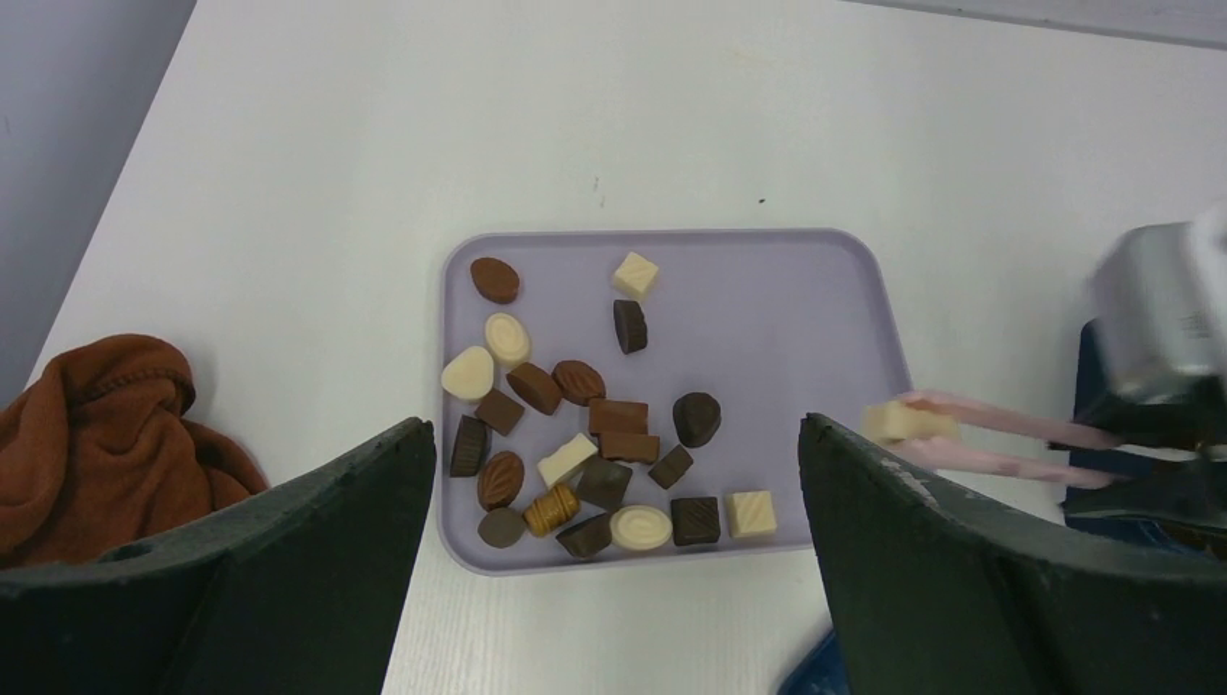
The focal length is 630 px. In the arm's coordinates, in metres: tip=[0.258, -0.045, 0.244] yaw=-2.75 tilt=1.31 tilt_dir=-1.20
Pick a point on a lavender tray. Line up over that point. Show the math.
Lavender tray: pixel (773, 336)
Where the gripper would land: (582, 544)
Gap right in the image ≈ 0.129 m
Gap up in the image ≈ 0.139 m
Image right, in the arm's axes = (cos(yaw), sin(yaw)) = (cos(-2.75), sin(-2.75)) = (-0.924, -0.382)
Image up, in the arm's axes = (-sin(yaw), cos(yaw)) = (0.382, -0.924)
Move = gap right × image right + gap up × image up = 0.129 × (-0.924, -0.382) + 0.139 × (0.382, -0.924) = (-0.066, -0.178) m
Goal = tip + move = (0.258, -0.045) + (-0.066, -0.178) = (0.192, -0.223) m
Length of the move = √((-0.066)² + (-0.178)²) = 0.190 m
Lined up already (within 0.02 m)? 0.190 ≥ 0.02, so no
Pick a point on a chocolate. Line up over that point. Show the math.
Chocolate: pixel (628, 312)
Where the gripper would land: (582, 544)
Gap right in the image ≈ 0.027 m
Gap up in the image ≈ 0.144 m
Image right, in the arm's axes = (cos(yaw), sin(yaw)) = (cos(-2.75), sin(-2.75)) = (-0.924, -0.382)
Image up, in the arm's axes = (-sin(yaw), cos(yaw)) = (0.382, -0.924)
Move = gap right × image right + gap up × image up = 0.027 × (-0.924, -0.382) + 0.144 × (0.382, -0.924) = (0.030, -0.143) m
Goal = tip + move = (0.258, -0.045) + (0.030, -0.143) = (0.288, -0.188) m
Length of the move = √(0.030² + (-0.143)²) = 0.146 m
Lined up already (within 0.02 m)? 0.146 ≥ 0.02, so no
